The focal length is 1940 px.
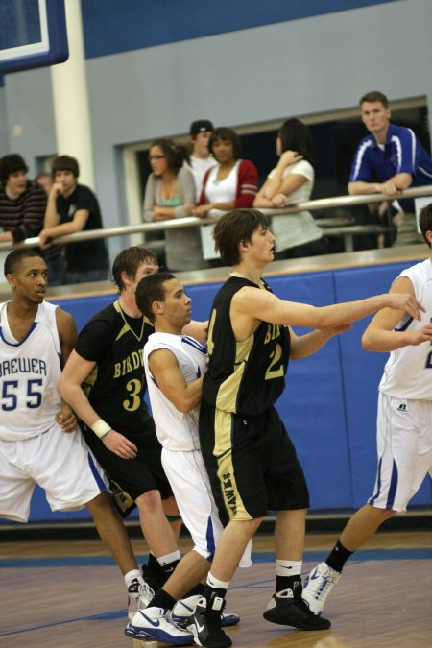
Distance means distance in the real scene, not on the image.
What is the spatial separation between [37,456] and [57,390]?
37 cm

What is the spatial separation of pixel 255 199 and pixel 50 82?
9.84 meters

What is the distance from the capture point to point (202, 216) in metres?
14.4

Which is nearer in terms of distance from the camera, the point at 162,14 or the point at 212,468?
the point at 212,468

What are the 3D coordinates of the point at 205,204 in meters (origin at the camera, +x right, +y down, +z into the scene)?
(-0.08, -0.89, 14.46)

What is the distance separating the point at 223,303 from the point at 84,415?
1541 millimetres

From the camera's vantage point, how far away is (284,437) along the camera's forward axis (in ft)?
29.0

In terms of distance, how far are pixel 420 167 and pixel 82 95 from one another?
7.97 meters

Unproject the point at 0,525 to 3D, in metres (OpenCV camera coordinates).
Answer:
(-1.83, 1.71, 16.41)

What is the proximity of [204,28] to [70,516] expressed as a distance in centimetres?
795

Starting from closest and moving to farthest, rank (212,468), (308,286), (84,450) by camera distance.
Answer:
(212,468) → (84,450) → (308,286)

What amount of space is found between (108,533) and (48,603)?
1.42m

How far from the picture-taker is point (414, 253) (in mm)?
13305

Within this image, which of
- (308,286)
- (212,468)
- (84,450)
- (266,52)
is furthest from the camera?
(266,52)

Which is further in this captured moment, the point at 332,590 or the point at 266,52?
the point at 266,52

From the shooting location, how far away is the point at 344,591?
406 inches

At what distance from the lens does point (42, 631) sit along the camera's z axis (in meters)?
9.67

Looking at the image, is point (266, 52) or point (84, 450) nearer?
point (84, 450)

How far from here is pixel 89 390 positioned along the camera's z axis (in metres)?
10.1

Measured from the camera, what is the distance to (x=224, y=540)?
8340mm

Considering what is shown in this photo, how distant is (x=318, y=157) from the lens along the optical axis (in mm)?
21029

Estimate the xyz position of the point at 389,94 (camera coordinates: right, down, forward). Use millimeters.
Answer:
(1801, -2384, 20131)

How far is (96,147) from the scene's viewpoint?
23402mm
